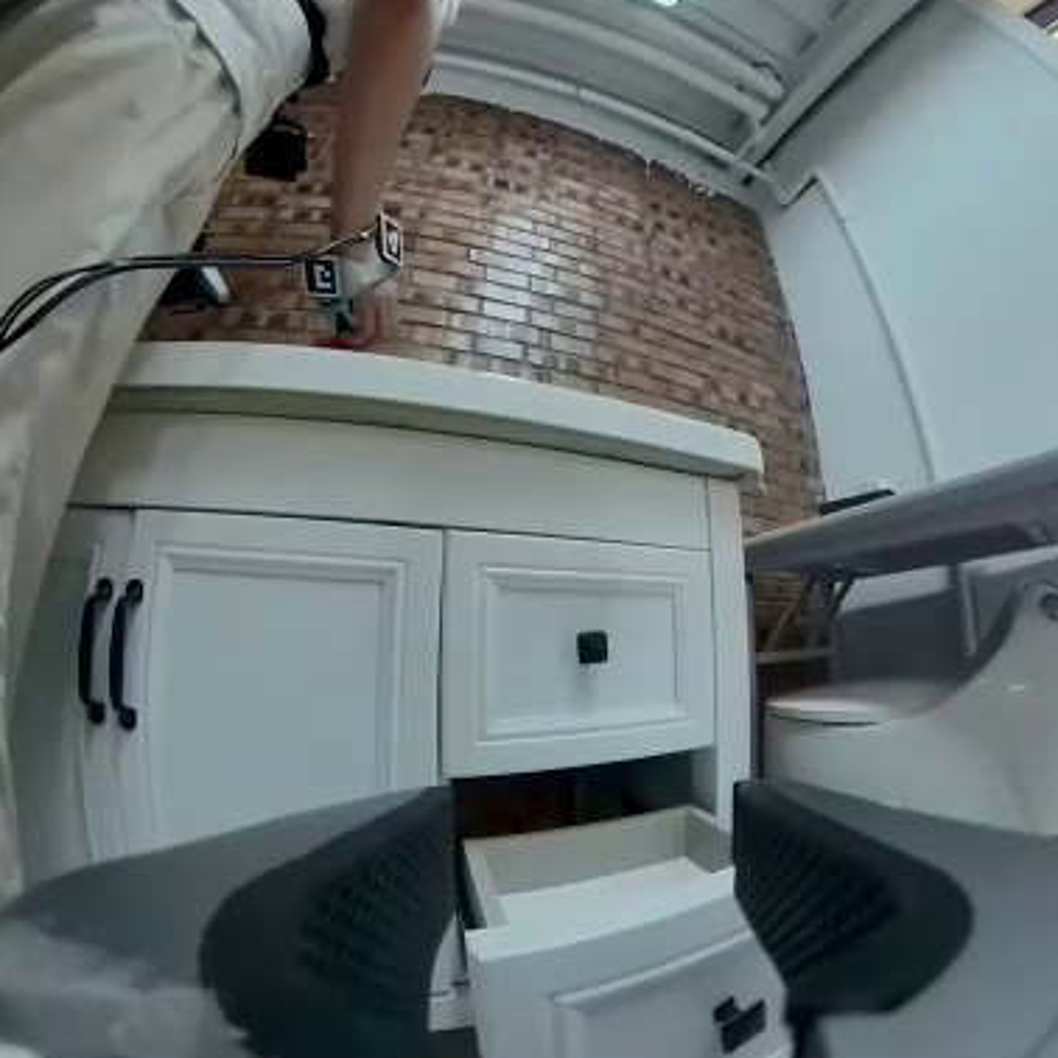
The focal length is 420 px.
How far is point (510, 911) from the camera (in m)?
0.322
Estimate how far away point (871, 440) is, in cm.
107.2
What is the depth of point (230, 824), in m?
0.262
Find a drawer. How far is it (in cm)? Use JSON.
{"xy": [572, 650], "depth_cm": 39.9}
